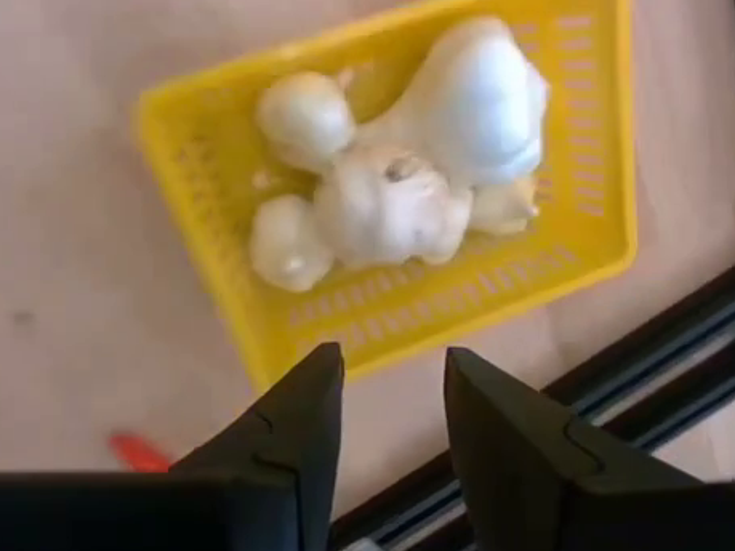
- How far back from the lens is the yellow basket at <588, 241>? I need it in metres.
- 0.219 meters
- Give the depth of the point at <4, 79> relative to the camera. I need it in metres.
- 0.175 meters
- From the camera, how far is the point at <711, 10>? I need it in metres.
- 0.240 meters
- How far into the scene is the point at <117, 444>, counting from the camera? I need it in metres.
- 0.238 meters
